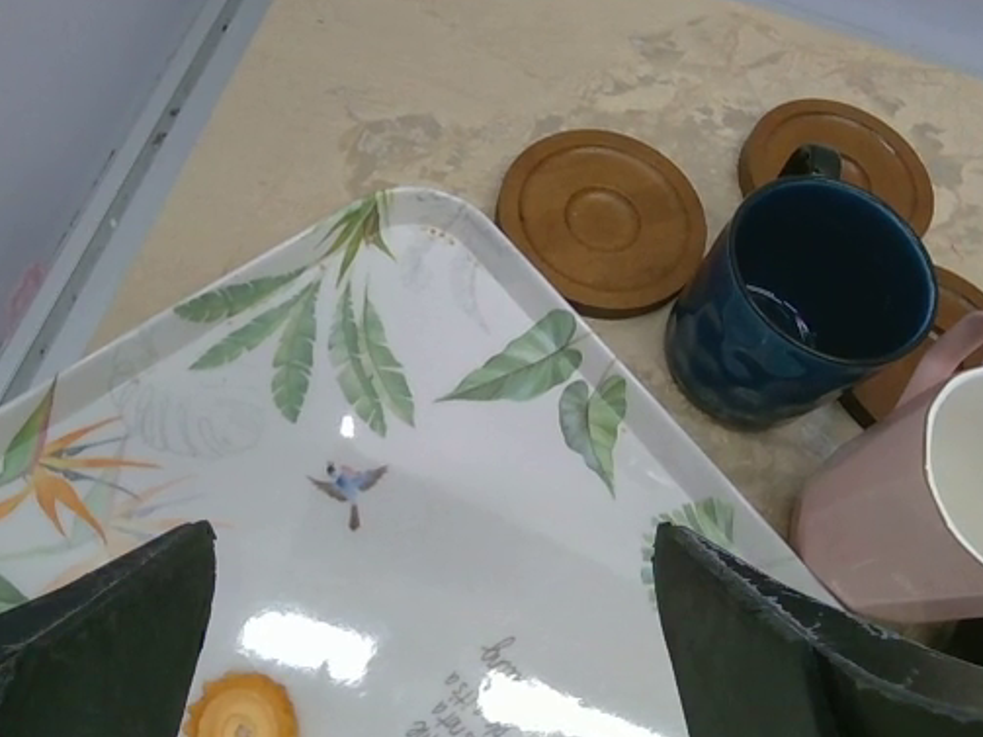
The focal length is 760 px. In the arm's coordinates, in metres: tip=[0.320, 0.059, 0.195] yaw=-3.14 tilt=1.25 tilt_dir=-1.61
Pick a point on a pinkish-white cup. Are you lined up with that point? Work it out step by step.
Pinkish-white cup: at (958, 556)
Going straight down, the gripper lands at: (400, 643)
Offset right in the picture ≈ 0.173 m
Offset up in the picture ≈ 0.017 m
Picture right, in the arm's axes = (cos(yaw), sin(yaw)) = (cos(-3.14), sin(-3.14)) = (-1.000, -0.002)
Picture up, in the arm's axes = (-sin(yaw), cos(yaw)) = (0.002, -1.000)
Move = offset right * picture right + offset up * picture up = 0.173 * (-1.000, -0.002) + 0.017 * (0.002, -1.000) = (-0.173, -0.017) m
New position = tip + move = (0.320, 0.059) + (-0.173, -0.017) = (0.147, 0.042) m
Distance to move = sqrt((-0.173)^2 + (-0.017)^2) = 0.174 m
Lined up (within 0.02 m)? 0.174 >= 0.02, so no
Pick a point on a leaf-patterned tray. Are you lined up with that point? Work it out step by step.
Leaf-patterned tray: at (432, 477)
Going straight down, the gripper lands at: (400, 643)
Offset right in the picture ≈ 0.011 m
Offset up in the picture ≈ 0.069 m
Picture right, in the arm's axes = (cos(yaw), sin(yaw)) = (cos(-3.14), sin(-3.14)) = (-1.000, -0.002)
Picture up, in the arm's axes = (-sin(yaw), cos(yaw)) = (0.002, -1.000)
Move = offset right * picture right + offset up * picture up = 0.011 * (-1.000, -0.002) + 0.069 * (0.002, -1.000) = (-0.011, -0.069) m
New position = tip + move = (0.320, 0.059) + (-0.011, -0.069) = (0.309, -0.010) m
Distance to move = sqrt((-0.011)^2 + (-0.069)^2) = 0.070 m
Lined up (within 0.02 m)? 0.070 >= 0.02, so no
